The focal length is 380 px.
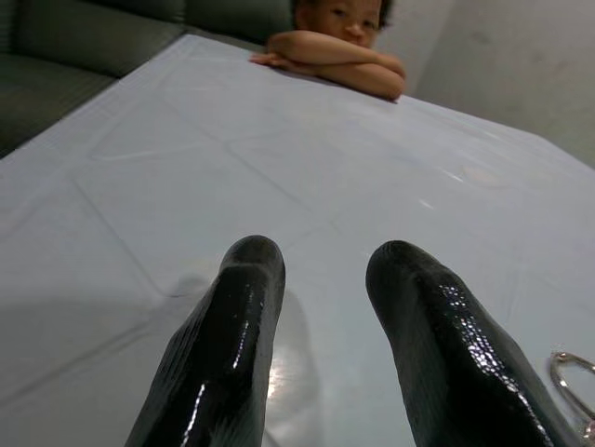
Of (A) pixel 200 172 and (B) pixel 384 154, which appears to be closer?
(A) pixel 200 172

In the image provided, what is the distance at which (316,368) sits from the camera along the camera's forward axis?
0.14 meters

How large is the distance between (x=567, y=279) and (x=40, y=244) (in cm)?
32.1

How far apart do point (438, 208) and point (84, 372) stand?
0.27m

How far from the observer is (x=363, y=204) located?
27.5cm

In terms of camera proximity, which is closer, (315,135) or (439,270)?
(439,270)

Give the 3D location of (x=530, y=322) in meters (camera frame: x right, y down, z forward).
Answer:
(0.126, 0.056, 0.211)

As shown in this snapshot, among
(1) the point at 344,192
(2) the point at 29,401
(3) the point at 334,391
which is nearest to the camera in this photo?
(2) the point at 29,401

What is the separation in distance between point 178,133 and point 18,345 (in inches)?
7.84

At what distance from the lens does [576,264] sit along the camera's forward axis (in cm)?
30.0

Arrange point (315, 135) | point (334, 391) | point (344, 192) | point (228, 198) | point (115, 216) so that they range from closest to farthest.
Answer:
point (334, 391)
point (115, 216)
point (228, 198)
point (344, 192)
point (315, 135)

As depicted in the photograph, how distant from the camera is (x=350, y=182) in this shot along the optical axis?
30.1cm

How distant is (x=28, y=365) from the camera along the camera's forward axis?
0.354ft

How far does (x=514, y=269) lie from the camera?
0.26 metres

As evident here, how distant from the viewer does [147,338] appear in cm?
12.9

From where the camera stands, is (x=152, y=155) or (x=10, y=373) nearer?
(x=10, y=373)

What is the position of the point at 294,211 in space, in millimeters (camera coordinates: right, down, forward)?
(-6, -6, 235)

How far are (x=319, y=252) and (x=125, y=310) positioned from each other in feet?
0.33

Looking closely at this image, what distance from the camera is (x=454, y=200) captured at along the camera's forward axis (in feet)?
1.11

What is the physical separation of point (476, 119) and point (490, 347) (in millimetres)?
821

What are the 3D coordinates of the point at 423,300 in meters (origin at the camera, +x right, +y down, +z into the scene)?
(0.023, 0.015, 0.073)

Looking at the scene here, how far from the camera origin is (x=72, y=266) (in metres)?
0.14

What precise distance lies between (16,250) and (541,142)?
2.933 feet
